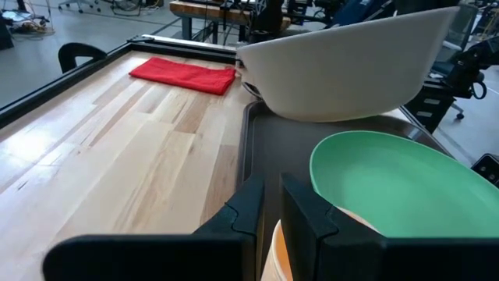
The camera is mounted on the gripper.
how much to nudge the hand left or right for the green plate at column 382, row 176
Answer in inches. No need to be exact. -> Right 7 in.
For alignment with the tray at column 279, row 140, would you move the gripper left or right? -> Right.
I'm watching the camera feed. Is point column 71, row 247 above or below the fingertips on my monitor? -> Below.
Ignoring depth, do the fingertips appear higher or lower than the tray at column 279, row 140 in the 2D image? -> Lower.
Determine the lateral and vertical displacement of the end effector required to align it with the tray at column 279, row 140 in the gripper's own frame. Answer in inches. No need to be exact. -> Right 1 in; down 4 in.
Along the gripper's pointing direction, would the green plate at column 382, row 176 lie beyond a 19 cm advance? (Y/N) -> Y.
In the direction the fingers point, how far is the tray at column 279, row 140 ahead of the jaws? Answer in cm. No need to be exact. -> 32 cm.
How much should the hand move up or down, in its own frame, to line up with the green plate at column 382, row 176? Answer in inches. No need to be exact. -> Down 5 in.
